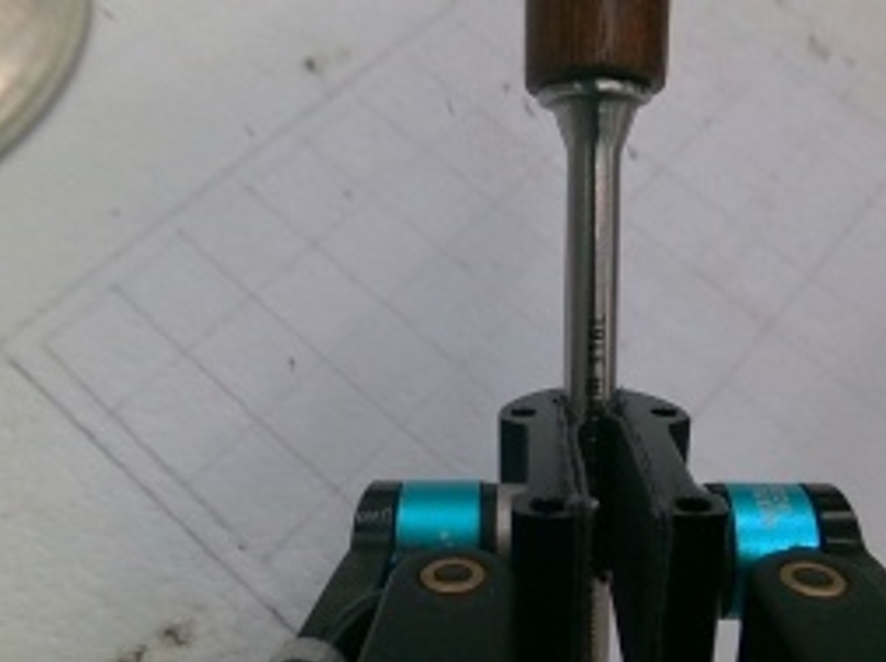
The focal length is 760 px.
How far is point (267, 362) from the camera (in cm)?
17.0
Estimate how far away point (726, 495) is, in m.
0.084
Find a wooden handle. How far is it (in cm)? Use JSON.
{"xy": [593, 40], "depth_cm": 8.3}
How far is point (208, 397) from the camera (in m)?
0.166
